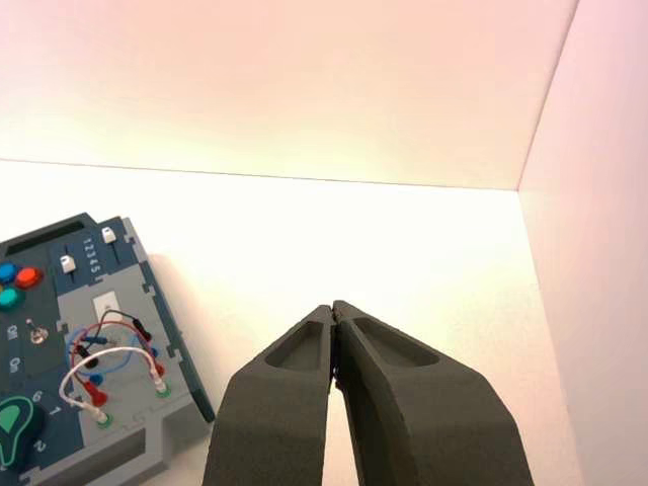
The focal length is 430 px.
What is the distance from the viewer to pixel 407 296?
584mm

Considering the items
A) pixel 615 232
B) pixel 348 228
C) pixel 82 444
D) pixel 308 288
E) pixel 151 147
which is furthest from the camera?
pixel 151 147

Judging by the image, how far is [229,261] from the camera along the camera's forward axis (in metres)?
0.64

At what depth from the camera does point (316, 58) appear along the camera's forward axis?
2.057 feet

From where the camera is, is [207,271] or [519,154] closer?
[207,271]

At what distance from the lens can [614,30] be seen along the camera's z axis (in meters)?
0.44

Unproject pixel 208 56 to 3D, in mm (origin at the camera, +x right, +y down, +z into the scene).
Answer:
(-178, -286, 648)

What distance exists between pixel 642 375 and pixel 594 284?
4.28 inches

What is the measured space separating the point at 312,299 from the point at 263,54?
0.37 m

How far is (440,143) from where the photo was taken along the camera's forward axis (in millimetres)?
695

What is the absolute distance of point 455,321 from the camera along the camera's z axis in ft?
1.81

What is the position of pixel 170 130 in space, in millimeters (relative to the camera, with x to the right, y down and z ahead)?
(-273, -201, 751)

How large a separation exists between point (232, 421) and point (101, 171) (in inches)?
34.67

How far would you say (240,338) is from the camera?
0.54 metres

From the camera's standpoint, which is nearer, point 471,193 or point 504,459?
point 504,459

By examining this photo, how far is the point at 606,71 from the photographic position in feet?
1.47

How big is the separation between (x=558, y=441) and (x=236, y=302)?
0.40 m

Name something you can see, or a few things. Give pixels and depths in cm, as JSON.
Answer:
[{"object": "lettering", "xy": [14, 366], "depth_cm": 42.9}, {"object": "green-outlined knob", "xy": [7, 423], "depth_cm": 35.9}]
